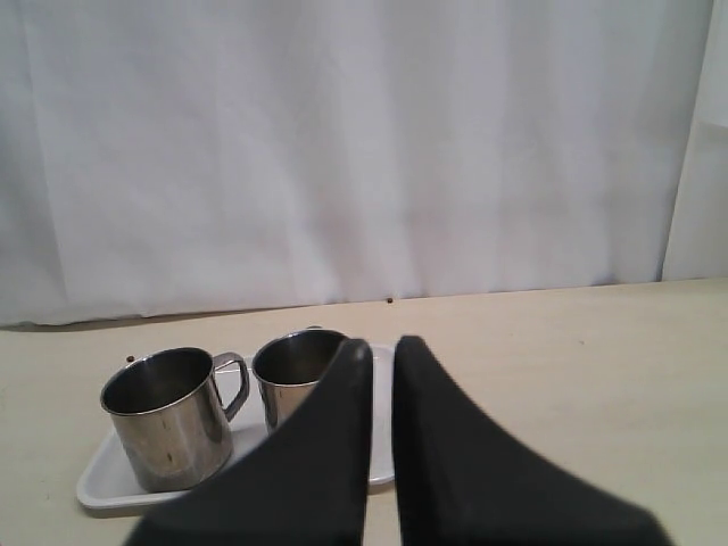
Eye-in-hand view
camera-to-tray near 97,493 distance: 445 mm
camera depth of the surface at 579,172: 703 mm
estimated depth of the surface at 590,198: 718 mm
